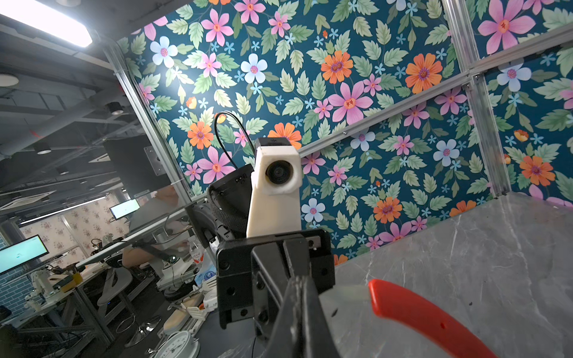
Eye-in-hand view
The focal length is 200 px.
> Find the depth of the point at (178, 182). Use centimeters. Digits only.
69.4
> Please determine how far apart the point at (171, 75) and the point at (328, 14) are. Use centimeters. Digits only.
54.4
> What's the depth of the point at (280, 37) in this frame, in centimeters? Digits only.
65.0
> Please estimate how far the point at (196, 54) lies from the point at (431, 134). Use centimeters. Digits only.
83.3
> distance from camera to the point at (171, 75), in centimeters? Digits only.
66.7
> The point at (328, 14) — depth, in centimeters? Digits only.
63.7
